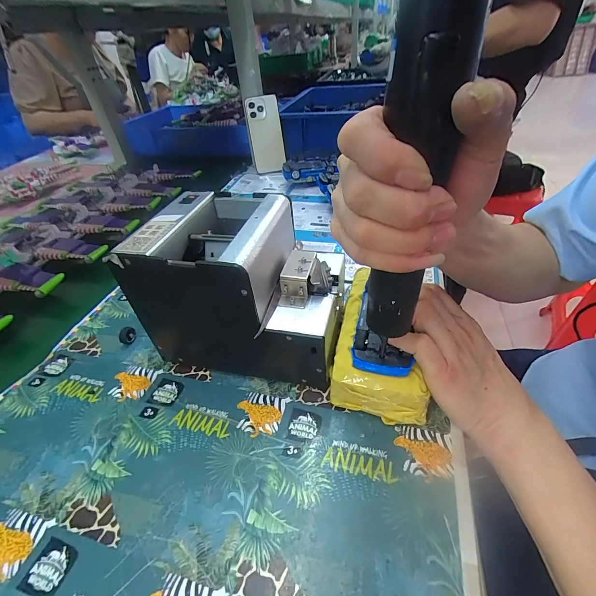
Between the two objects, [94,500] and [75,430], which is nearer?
[94,500]

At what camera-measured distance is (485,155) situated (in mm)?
158

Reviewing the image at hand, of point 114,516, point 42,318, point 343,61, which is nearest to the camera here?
point 114,516

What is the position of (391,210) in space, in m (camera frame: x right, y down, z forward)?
(0.047, -0.044, 0.155)

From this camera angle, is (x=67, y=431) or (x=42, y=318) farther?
(x=42, y=318)

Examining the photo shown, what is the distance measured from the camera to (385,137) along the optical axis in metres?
0.142

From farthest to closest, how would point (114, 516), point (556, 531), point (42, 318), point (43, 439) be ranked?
point (42, 318) > point (43, 439) > point (114, 516) > point (556, 531)

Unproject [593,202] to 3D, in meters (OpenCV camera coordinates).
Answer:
(0.269, -0.087, 0.280)

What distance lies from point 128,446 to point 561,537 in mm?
333

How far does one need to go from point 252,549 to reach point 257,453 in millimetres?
64

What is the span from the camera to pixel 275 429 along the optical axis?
0.277 meters

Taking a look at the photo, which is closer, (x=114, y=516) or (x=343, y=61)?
(x=114, y=516)

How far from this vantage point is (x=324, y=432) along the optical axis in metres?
0.272

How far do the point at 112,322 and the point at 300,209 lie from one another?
0.374 metres

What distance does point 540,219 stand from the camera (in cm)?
32.3

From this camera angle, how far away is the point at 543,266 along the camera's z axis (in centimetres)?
32.6

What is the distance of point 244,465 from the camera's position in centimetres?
25.5

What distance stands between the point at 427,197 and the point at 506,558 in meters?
0.420

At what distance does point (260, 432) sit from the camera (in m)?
0.276

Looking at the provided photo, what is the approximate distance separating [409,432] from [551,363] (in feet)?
1.128

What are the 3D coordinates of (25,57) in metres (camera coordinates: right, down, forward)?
(-1.126, -0.995, 1.274)

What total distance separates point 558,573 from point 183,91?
210.2 cm

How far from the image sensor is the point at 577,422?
39.5 centimetres
